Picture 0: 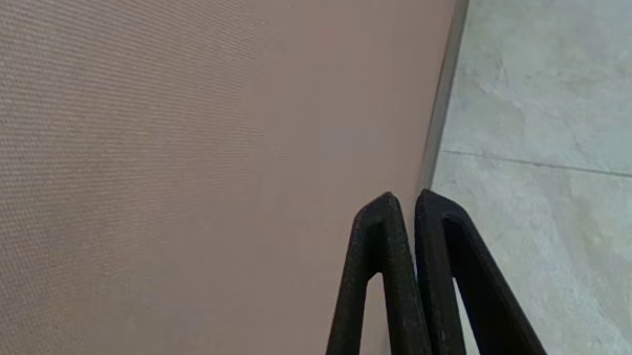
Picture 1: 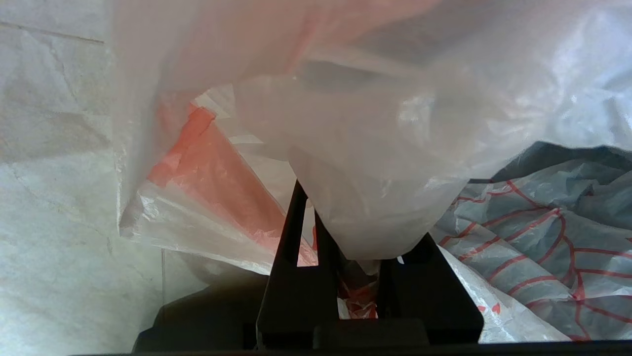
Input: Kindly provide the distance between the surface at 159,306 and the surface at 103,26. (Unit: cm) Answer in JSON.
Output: {"estimate_cm": 43.8}
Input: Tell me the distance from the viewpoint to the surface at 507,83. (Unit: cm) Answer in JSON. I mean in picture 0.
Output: {"estimate_cm": 102.4}
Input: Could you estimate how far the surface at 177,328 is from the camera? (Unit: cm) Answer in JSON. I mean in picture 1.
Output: {"estimate_cm": 49.1}
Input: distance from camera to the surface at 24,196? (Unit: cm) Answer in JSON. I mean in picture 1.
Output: {"estimate_cm": 37.2}
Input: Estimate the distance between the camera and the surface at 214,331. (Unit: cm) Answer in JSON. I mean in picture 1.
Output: {"estimate_cm": 46.8}
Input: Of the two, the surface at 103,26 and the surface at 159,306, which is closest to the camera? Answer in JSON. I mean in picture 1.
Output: {"estimate": "surface at 103,26"}
